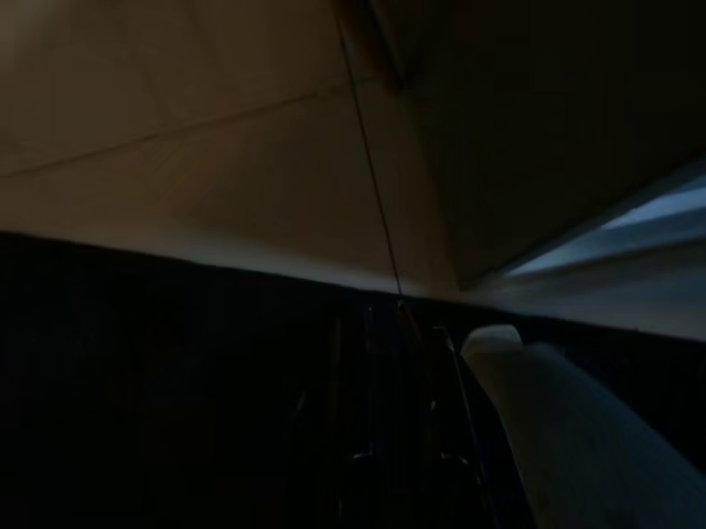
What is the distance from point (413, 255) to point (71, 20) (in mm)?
706

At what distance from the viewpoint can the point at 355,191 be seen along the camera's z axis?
24.06 inches

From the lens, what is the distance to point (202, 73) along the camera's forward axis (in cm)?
70.2

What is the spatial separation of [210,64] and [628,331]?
2.318ft

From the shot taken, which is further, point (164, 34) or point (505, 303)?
point (164, 34)

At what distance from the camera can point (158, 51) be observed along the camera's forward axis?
720 millimetres

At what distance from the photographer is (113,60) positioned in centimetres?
73.0

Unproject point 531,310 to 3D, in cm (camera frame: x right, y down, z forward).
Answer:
(21.6, 5.4, 54.6)

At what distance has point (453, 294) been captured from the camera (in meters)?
0.564

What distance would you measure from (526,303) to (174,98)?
23.94 inches

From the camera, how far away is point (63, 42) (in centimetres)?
74.4

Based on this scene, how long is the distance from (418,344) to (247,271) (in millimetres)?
546

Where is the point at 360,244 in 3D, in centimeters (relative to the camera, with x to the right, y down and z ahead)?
(0.7, -3.0, 59.6)

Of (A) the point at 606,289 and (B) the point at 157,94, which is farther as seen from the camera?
(B) the point at 157,94

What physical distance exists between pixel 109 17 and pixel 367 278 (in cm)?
62.8

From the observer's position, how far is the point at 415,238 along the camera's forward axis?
588mm

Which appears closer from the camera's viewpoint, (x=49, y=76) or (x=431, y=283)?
(x=431, y=283)

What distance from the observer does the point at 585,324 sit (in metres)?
0.536

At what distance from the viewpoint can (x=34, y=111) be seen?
0.736 meters

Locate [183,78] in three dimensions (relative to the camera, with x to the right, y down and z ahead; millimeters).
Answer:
(-274, -300, 706)

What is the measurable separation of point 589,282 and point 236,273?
1.496 ft
